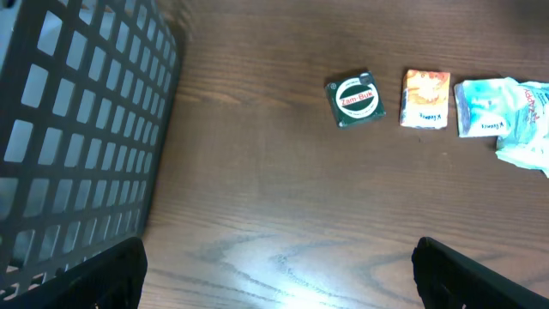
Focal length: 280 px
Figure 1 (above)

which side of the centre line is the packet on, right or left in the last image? right
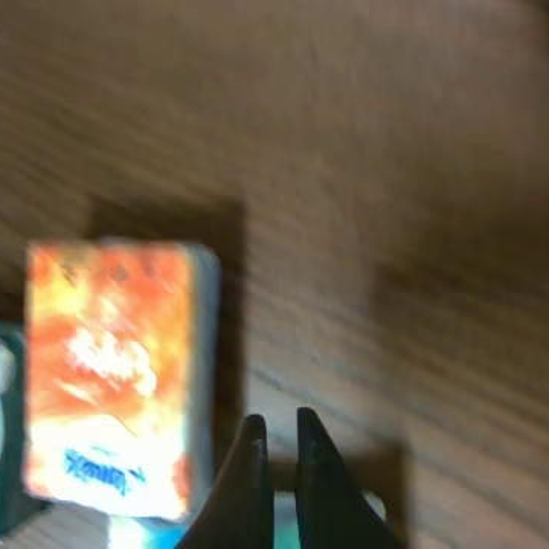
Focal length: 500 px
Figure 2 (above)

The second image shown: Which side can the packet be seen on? left
